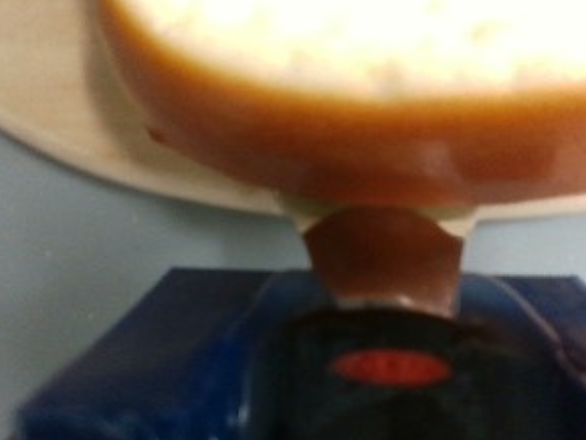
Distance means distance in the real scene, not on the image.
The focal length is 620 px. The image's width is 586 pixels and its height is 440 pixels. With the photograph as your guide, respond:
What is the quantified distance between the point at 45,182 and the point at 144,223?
2.0cm

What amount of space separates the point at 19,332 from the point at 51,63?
0.046 meters

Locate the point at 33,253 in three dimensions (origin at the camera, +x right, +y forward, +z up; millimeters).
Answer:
(-46, 111, -6)

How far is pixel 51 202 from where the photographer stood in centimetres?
11.4

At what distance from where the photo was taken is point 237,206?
4.24 inches

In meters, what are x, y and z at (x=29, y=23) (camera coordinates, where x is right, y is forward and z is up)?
(-0.044, 0.106, 0.033)

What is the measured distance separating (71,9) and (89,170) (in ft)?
0.092

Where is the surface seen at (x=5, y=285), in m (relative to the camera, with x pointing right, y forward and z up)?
(-0.050, 0.110, -0.011)

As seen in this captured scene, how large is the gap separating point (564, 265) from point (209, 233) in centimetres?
6.5

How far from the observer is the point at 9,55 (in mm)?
105

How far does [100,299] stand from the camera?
0.109 meters

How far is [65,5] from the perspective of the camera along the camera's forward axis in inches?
4.23

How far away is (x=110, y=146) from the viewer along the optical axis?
0.335 ft

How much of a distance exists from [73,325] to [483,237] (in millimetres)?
75

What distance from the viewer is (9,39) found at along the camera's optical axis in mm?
106

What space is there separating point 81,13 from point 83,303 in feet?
0.163

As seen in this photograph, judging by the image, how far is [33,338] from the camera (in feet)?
0.353

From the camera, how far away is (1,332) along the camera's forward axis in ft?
0.354
